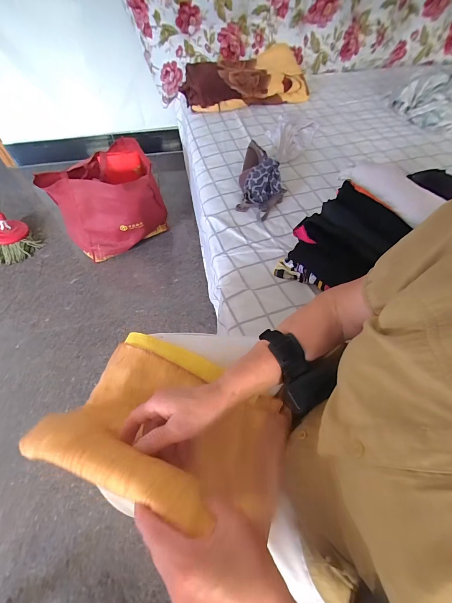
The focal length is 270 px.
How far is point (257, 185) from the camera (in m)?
0.704
